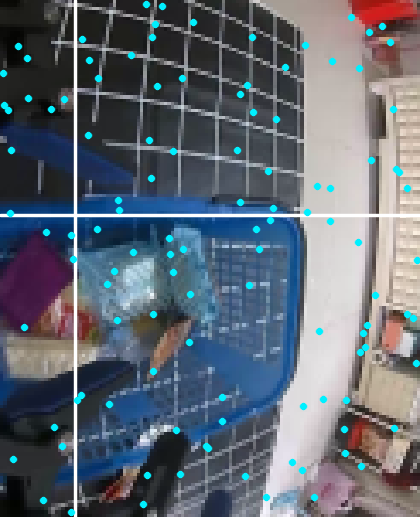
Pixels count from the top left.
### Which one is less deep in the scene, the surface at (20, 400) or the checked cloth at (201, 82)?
the surface at (20, 400)

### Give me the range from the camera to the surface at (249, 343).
12.3 in

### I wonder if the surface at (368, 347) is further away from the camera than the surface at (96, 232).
yep

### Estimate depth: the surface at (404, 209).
51.3 in

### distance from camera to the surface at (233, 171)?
14.7 in

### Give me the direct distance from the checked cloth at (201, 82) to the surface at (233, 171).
4.5 in

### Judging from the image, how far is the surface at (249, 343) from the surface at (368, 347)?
57.4 in

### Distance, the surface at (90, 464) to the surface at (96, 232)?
7.8 in

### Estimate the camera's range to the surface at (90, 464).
6.9 in

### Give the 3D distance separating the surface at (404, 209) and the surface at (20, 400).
62.4 in

